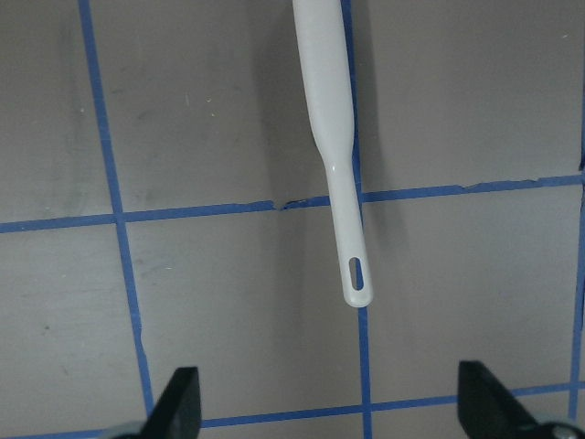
Please estimate how far the white brush at [317, 17] lies ahead of the gripper tips along its pointing axis. I need it in inches. Just the number. -> 8.0
For pointing straight at the white brush at [317, 17], is the needed shift up or down in the camera frame? -> up
